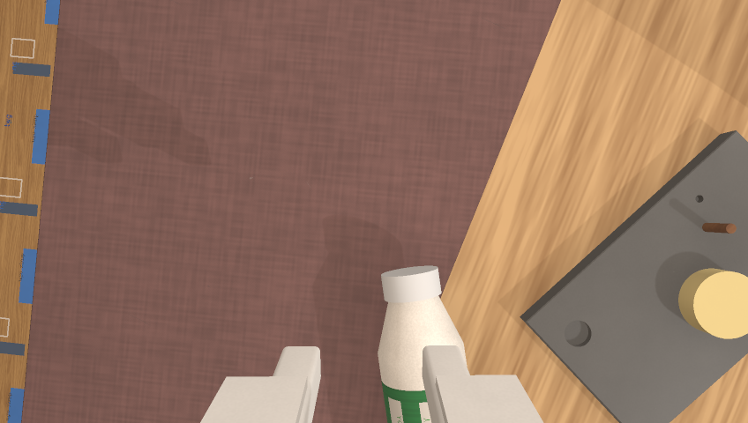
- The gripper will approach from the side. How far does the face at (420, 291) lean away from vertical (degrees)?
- about 76°
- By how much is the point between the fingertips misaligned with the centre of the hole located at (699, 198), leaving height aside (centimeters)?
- about 18 cm
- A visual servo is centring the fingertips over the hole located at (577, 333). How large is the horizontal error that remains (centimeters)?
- about 11 cm
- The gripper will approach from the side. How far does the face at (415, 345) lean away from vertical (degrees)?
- about 69°
